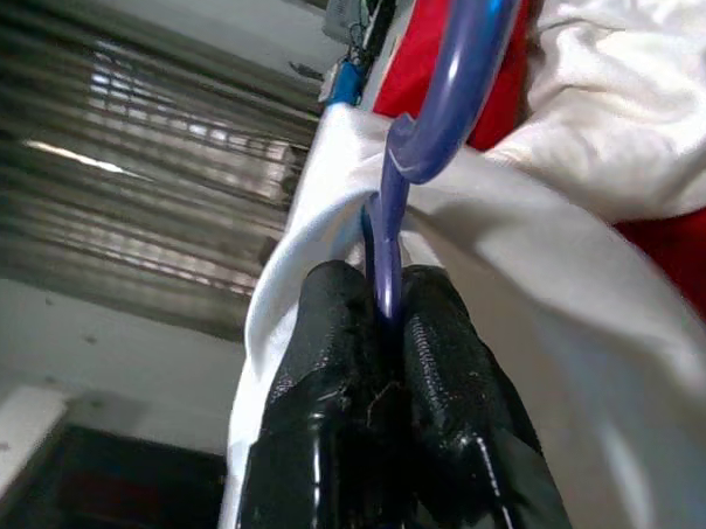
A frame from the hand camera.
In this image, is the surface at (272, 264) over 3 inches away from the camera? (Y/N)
Y
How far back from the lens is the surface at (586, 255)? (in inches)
5.7 inches, roughly.
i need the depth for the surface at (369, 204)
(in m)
I'd say 0.102 metres.
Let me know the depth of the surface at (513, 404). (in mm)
It's 62 millimetres away.
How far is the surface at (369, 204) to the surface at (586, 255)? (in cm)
It's about 8.1 centimetres.
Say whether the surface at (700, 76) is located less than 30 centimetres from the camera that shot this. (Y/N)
Y
